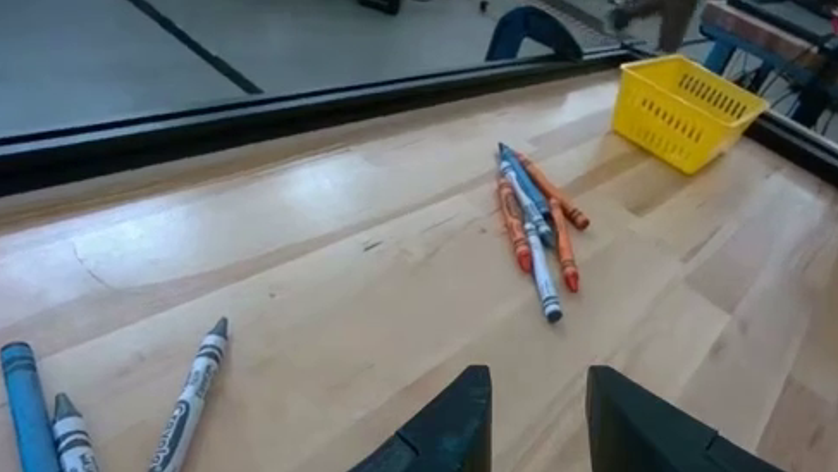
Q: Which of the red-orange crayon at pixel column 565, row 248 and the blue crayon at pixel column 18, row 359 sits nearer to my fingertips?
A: the blue crayon
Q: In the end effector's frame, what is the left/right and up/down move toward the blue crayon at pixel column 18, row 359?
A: left by 16.9 cm, down by 2.7 cm
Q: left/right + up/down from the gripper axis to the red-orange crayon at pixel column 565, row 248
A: right by 3.2 cm, down by 3.2 cm
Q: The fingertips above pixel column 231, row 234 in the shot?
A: no
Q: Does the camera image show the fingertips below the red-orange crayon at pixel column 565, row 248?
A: yes
